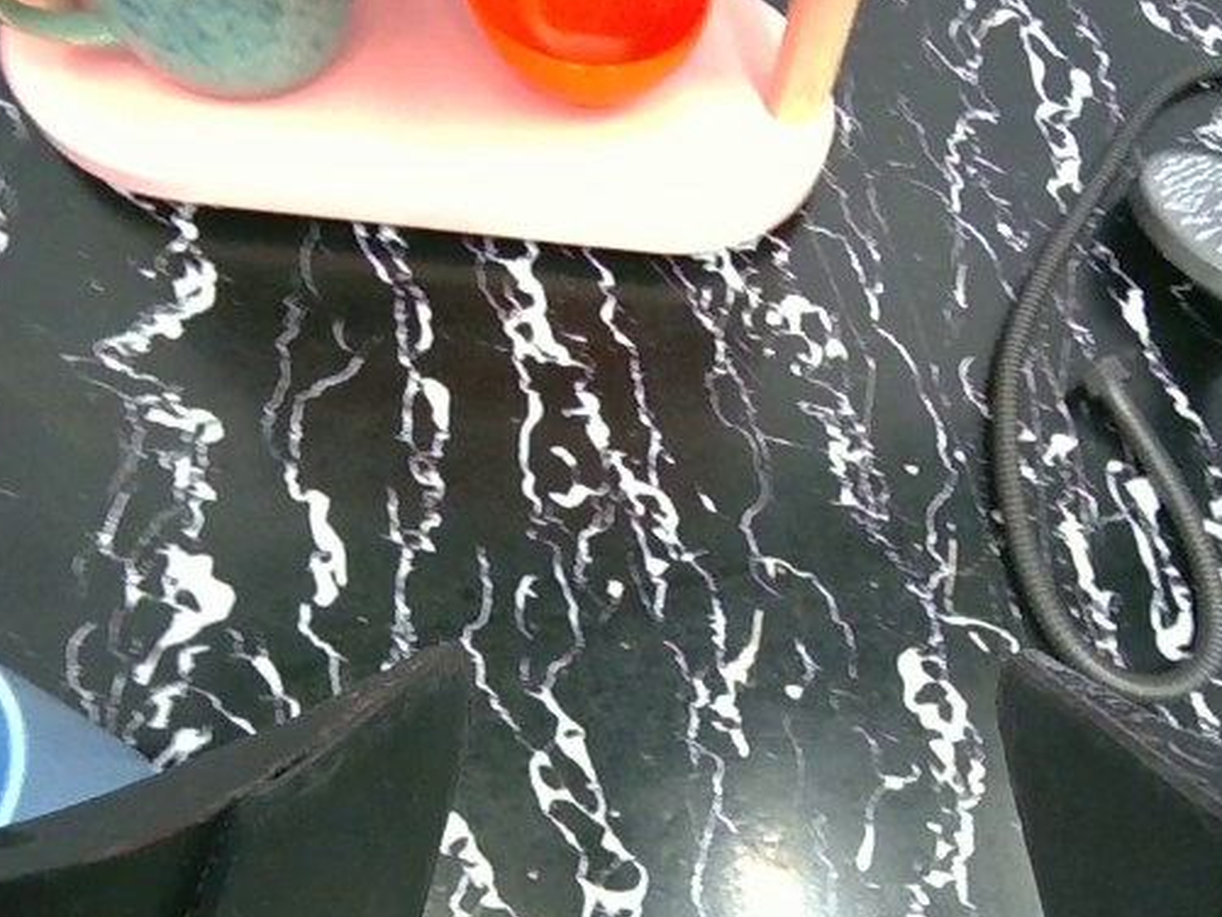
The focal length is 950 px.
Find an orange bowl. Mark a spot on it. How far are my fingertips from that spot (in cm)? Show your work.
Where the fingertips would meet: pixel (732, 666), depth ≈ 14.9 cm
Orange bowl: pixel (591, 23), depth ≈ 45.8 cm
Forward = object depth − fingertip depth = 45.8 − 14.9 = 30.9 cm
Right of the fingertips ≈ -7.3 cm
Down from the fingertips ≈ -27.2 cm
Distance = √(forward² + right² + down²) = √(30.9² + (-7.3)² + (-27.2)²) = 41.8 cm
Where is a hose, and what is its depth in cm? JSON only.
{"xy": [1206, 662], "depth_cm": 44.4}
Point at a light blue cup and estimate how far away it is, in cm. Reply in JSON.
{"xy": [35, 759], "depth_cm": 25.7}
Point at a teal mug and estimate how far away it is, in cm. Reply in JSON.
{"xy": [240, 23], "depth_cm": 39.5}
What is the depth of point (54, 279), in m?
0.43
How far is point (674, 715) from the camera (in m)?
0.41
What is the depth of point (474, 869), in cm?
37.3
